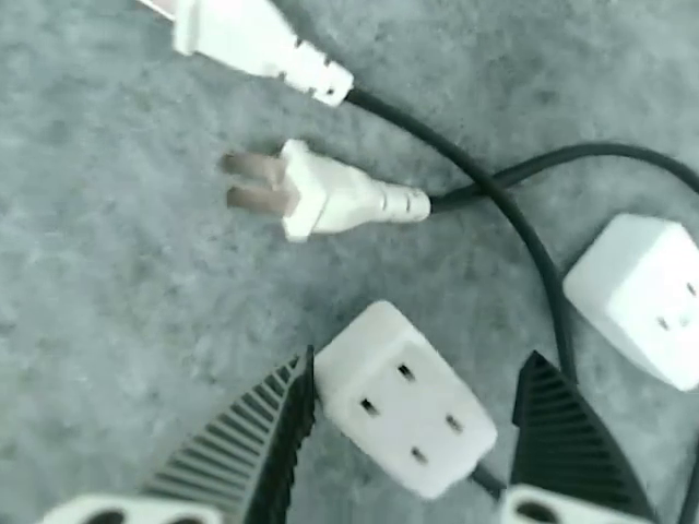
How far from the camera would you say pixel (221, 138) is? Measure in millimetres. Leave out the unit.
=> 116
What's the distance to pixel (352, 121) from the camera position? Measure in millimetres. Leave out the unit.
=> 119
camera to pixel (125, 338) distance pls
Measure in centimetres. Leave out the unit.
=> 12.5
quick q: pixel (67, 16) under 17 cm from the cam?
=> Yes
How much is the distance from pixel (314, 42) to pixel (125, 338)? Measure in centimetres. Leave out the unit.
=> 8.6
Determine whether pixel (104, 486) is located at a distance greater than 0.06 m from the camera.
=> Yes
